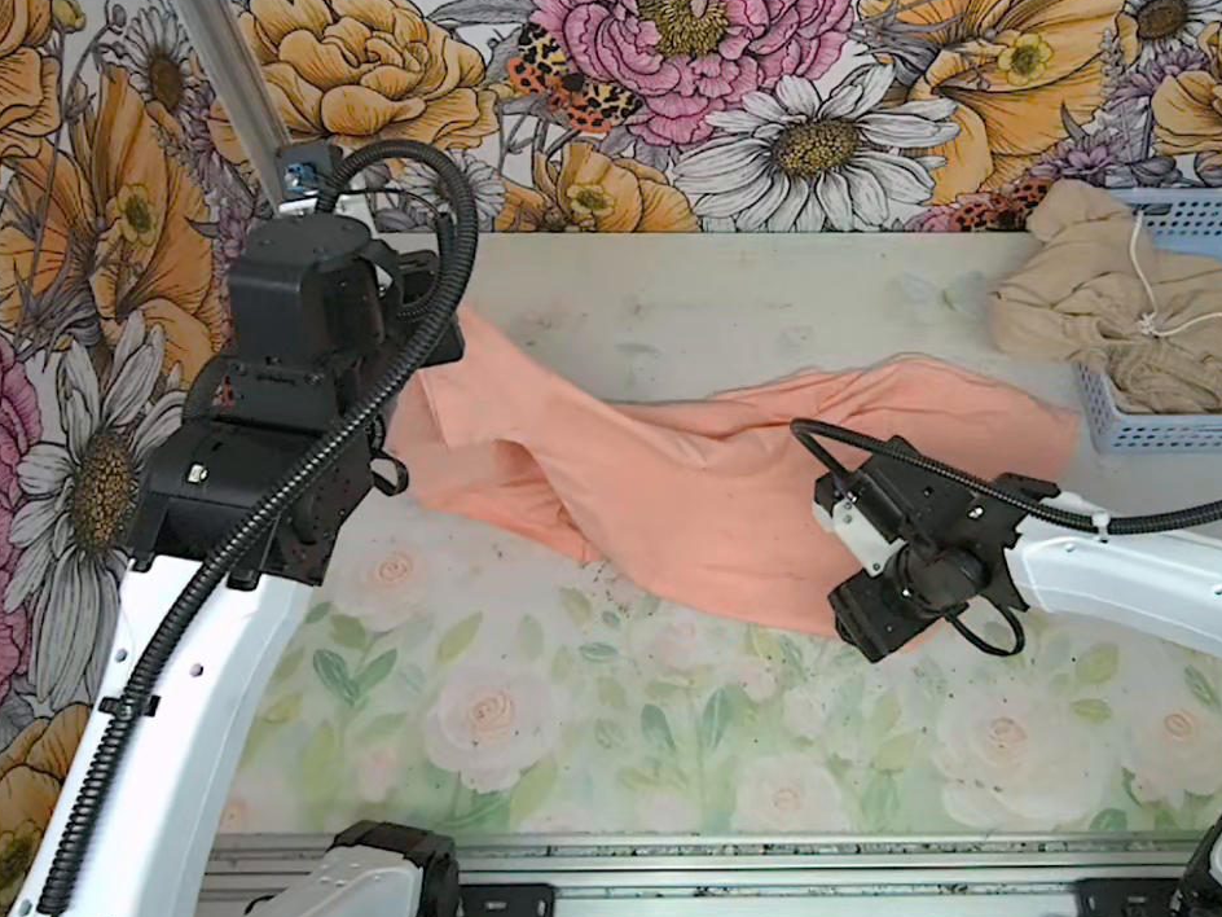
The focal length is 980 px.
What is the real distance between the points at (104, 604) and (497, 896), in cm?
43.1
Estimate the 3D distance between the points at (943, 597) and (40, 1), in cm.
85.3
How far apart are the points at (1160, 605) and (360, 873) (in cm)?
51.3
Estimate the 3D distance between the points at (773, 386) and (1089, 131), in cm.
48.4
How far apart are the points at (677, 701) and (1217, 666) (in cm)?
48.9
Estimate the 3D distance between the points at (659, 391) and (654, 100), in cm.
33.0
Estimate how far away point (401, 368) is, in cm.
42.6
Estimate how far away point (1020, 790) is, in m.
0.829
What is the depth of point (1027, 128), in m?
1.151
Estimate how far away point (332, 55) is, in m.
1.068
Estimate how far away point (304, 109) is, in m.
1.127
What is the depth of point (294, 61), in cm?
107.4
